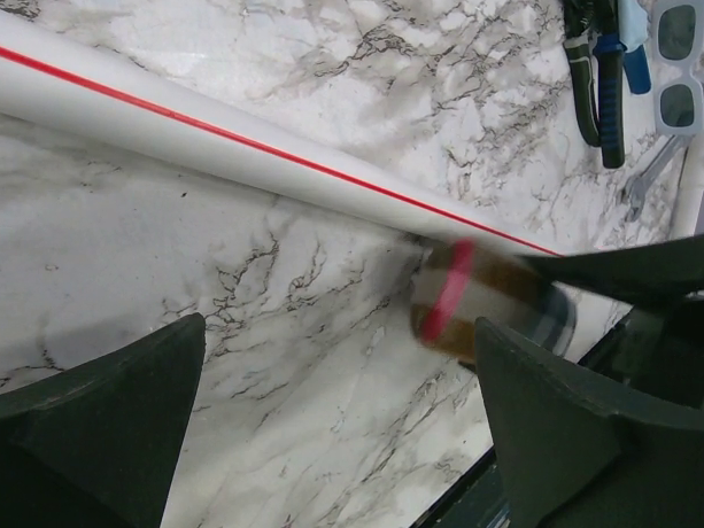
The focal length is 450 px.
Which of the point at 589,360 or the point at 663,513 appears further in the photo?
the point at 589,360

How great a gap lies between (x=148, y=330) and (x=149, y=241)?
3.4 centimetres

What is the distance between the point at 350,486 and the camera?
261mm

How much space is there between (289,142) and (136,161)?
0.055 metres

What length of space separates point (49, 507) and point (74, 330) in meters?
0.094

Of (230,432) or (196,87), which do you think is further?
(230,432)

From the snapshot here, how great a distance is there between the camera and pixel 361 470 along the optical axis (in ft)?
0.868

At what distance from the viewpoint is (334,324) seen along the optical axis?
0.233m

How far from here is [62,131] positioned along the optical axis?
0.144 m

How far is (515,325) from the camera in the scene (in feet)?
0.730

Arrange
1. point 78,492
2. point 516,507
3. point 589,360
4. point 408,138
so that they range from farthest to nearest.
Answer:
point 589,360, point 408,138, point 516,507, point 78,492

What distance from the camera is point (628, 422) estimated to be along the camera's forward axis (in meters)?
0.064

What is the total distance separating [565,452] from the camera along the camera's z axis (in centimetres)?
8.2

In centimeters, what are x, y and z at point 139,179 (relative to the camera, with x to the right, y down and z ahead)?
(-7.6, -3.0, 16.1)

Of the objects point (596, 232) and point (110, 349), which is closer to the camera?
point (110, 349)

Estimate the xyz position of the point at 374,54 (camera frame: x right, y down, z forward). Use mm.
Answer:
(11, -104, 223)

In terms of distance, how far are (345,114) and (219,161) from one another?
0.083 meters

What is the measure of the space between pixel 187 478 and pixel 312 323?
0.285 ft

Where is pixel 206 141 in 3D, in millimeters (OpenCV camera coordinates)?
(-47, -40, 147)

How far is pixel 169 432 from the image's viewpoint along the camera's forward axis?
0.393ft

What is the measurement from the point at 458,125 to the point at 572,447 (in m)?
0.228

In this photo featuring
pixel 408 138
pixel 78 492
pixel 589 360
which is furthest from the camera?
pixel 589 360

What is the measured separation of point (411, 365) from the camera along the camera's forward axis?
0.920ft
